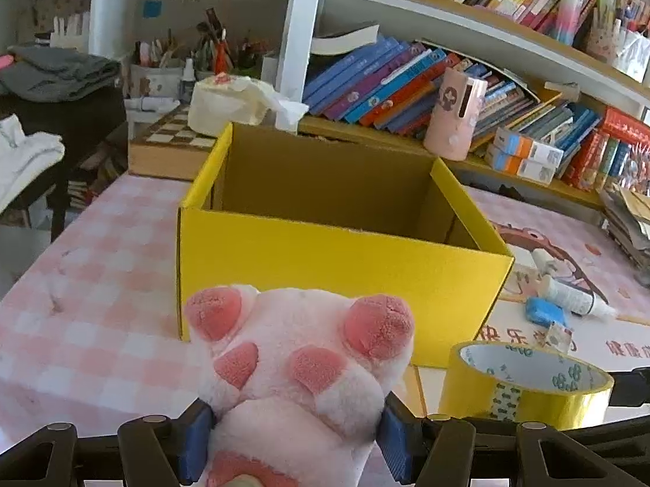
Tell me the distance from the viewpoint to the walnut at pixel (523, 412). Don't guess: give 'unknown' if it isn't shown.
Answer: unknown
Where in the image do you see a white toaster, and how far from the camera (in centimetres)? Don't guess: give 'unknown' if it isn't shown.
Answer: unknown
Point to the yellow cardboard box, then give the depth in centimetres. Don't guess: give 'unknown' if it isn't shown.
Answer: (339, 269), 29.8 centimetres
